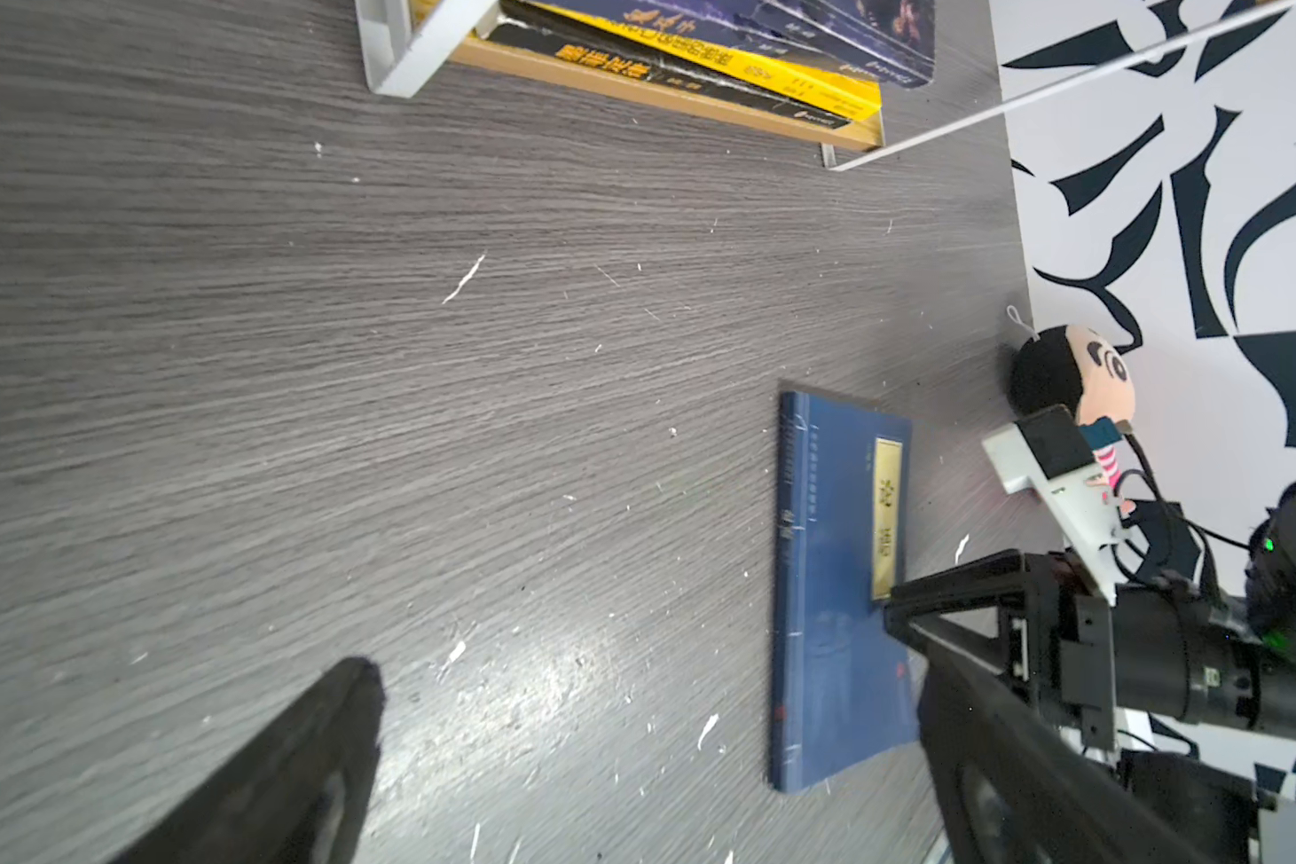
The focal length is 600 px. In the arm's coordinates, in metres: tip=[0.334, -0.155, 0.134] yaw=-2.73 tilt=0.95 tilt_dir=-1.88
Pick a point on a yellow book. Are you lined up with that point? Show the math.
Yellow book: pixel (841, 94)
Going straight down, the gripper lands at: (380, 593)
Offset right in the image ≈ 0.166 m
Offset up in the image ≈ 0.193 m
Image right, in the arm's axes = (cos(yaw), sin(yaw)) = (cos(-2.73), sin(-2.73)) = (-0.916, -0.400)
Image up, in the arm's axes = (-sin(yaw), cos(yaw)) = (0.400, -0.916)
Move = offset right × image right + offset up × image up = 0.166 × (-0.916, -0.400) + 0.193 × (0.400, -0.916) = (-0.075, -0.243) m
Goal = tip + move = (0.334, -0.155) + (-0.075, -0.243) = (0.259, -0.398) m
Distance to move = √((-0.075)² + (-0.243)²) = 0.254 m
Lined up (within 0.02 m)? 0.254 ≥ 0.02, so no
